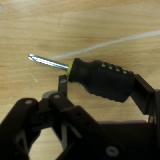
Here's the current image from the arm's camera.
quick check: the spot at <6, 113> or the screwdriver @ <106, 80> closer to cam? the screwdriver @ <106, 80>
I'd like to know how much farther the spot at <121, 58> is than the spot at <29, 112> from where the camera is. approximately 57 mm
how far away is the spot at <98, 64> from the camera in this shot approximately 142 mm
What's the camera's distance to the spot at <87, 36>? approximately 155 mm
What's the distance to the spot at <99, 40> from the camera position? approximately 156 mm
